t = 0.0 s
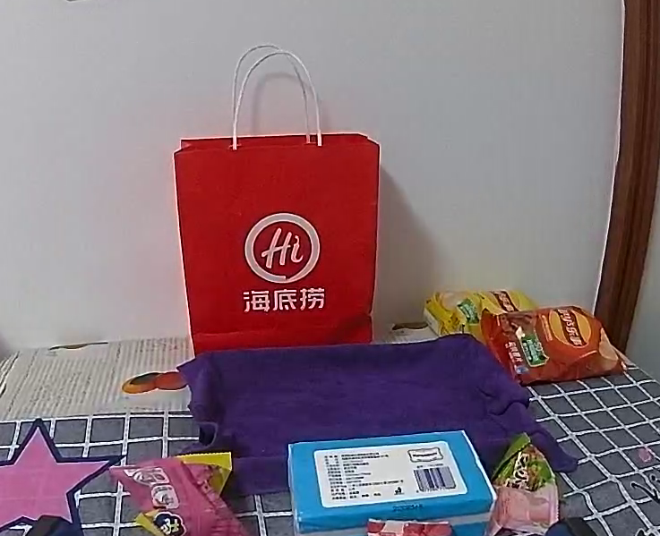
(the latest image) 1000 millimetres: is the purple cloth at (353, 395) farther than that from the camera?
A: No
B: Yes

A

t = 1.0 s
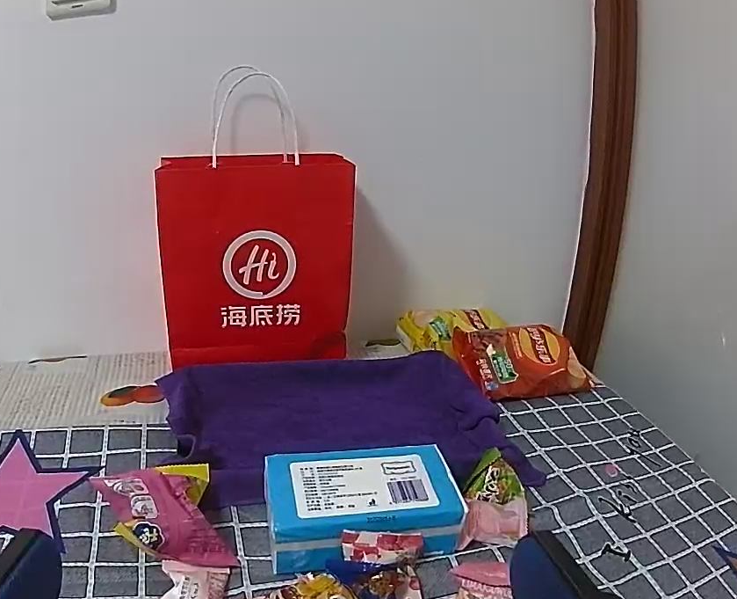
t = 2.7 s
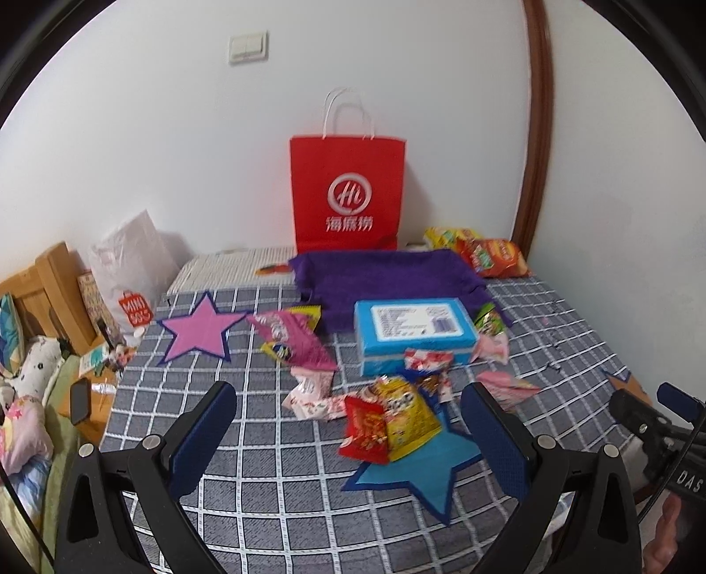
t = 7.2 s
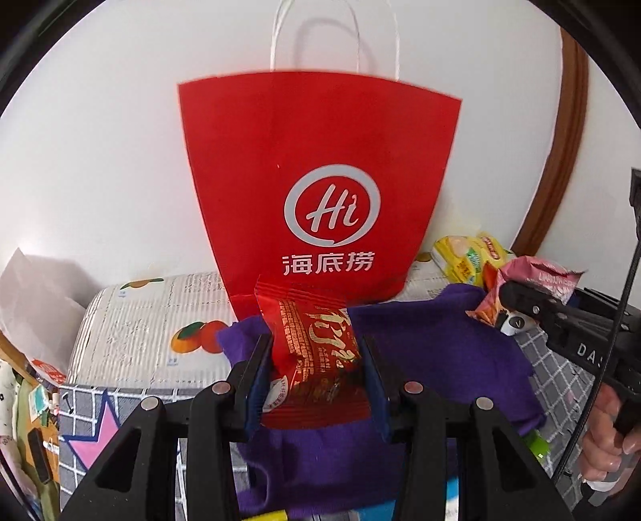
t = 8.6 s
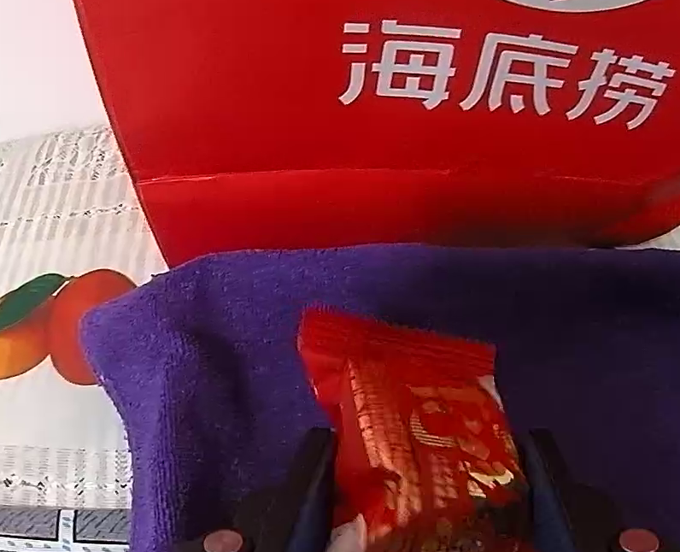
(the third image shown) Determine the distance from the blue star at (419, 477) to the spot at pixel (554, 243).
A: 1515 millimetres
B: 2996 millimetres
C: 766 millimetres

C

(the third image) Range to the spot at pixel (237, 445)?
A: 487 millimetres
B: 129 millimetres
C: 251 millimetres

C

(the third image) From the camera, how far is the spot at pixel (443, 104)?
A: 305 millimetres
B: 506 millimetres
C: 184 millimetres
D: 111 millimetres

B

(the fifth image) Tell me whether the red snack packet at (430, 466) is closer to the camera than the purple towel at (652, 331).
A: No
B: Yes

B

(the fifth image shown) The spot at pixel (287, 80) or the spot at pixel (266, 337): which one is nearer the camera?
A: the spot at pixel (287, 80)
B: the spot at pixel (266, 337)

A

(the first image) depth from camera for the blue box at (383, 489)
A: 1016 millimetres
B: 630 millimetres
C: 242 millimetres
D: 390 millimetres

D

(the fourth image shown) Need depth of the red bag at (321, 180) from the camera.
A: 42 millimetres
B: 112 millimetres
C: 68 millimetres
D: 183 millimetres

D

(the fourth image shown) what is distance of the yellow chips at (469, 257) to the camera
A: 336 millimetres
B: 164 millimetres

A

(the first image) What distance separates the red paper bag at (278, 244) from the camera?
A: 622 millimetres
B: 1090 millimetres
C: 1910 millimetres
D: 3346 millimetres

A

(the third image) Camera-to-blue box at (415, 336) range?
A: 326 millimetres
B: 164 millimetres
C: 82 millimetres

A

